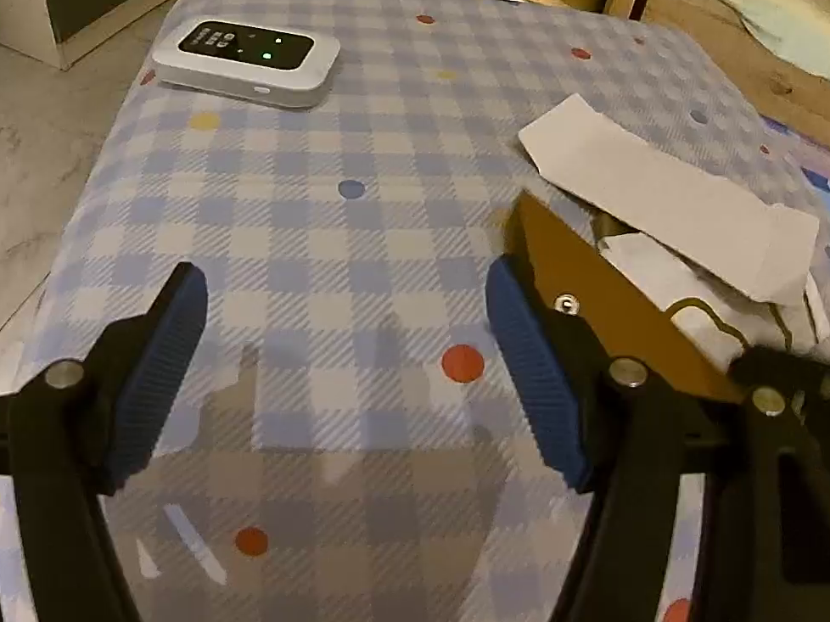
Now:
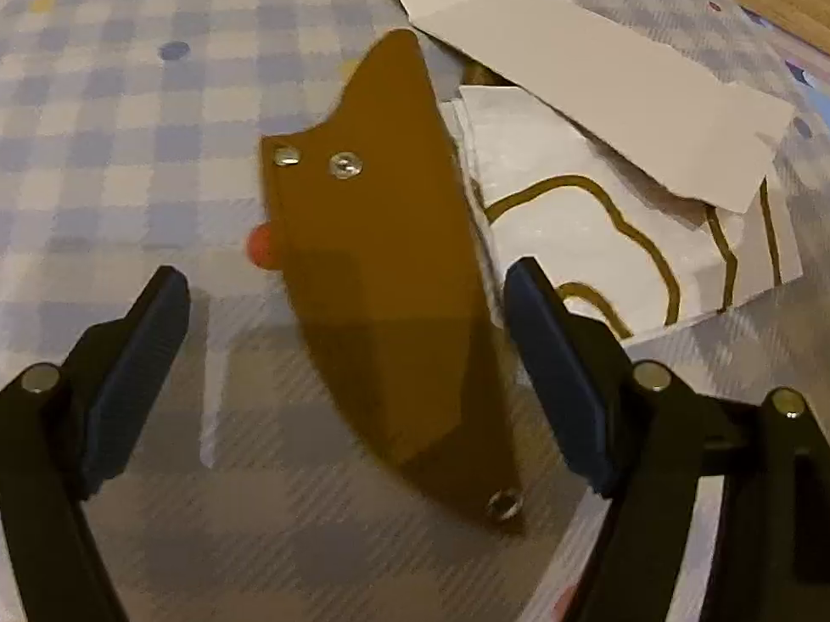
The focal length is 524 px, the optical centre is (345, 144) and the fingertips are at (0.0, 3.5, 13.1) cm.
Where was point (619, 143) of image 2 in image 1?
[713, 268]
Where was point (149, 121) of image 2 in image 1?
[340, 255]
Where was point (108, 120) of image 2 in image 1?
[300, 251]
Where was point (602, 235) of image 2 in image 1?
[710, 334]
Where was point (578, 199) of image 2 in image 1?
[693, 313]
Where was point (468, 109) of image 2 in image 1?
[617, 256]
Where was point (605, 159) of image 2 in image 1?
[704, 281]
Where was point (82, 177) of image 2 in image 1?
[285, 302]
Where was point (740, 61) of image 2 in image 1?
[785, 198]
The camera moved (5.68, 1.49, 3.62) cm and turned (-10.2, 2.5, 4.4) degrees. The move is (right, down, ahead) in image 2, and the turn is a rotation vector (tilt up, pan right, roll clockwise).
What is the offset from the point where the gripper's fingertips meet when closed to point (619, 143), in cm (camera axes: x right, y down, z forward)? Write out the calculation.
Same point in image 1: (713, 268)
Lens distortion: too large to triangulate
Depth ≈ 15.1 cm
Right of the camera ≈ 8.8 cm
Down from the camera ≈ 0.0 cm
Offset = (right, down, depth) - fingertips = (8.8, 0.0, 15.1) - (0.0, 3.5, 13.1) = (8.8, -3.5, 2.0) cm
Between the fingers? no
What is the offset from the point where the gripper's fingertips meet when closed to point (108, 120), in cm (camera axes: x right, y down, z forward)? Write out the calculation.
Same point in image 1: (300, 251)
Lens distortion: too large to triangulate
Depth ≈ 16.5 cm
Right of the camera ≈ -8.1 cm
Down from the camera ≈ -0.8 cm
Offset = (right, down, depth) - fingertips = (-8.1, -0.8, 16.5) - (0.0, 3.5, 13.1) = (-8.1, -4.3, 3.4) cm
Between the fingers? no
